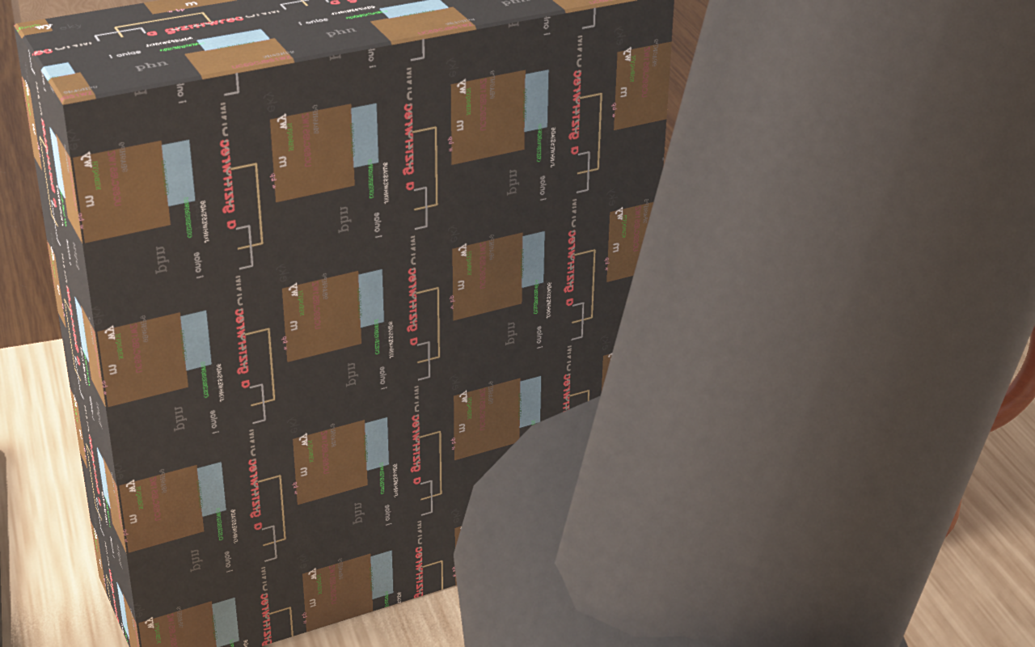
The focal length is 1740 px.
[request] If I'm looking through this camera, how far away is pixel (413, 595) (inches)?
[reply] From the lens, pixel (413, 595) is about 22.9 inches away.
[request] For this image, determine the depth of pixel (280, 359). I need it in inches.
[reply] Pixel (280, 359) is at a depth of 20.0 inches.
[request] Where along the depth axis is pixel (402, 270), counting from the camera (inches)?
[reply] The photo places pixel (402, 270) at a depth of 20.2 inches.
[request] Looking at this photo, what's the depth of pixel (806, 541) (inches)?
[reply] Pixel (806, 541) is at a depth of 13.4 inches.
[request] Which one is closer to the lens, pixel (556, 399) or pixel (52, 140), in this image?
[reply] Comparing how far pixel (556, 399) and pixel (52, 140) are from the camera, the nearer is pixel (52, 140).
[request] Estimate the distance between the camera and pixel (580, 298). I need it in inches.
[reply] The estimated depth of pixel (580, 298) from the camera is 21.6 inches.
[request] How much distance lies between pixel (580, 298) and pixel (402, 270), point to point (inches)?
[reply] The real-world distance between pixel (580, 298) and pixel (402, 270) is approximately 2.6 inches.
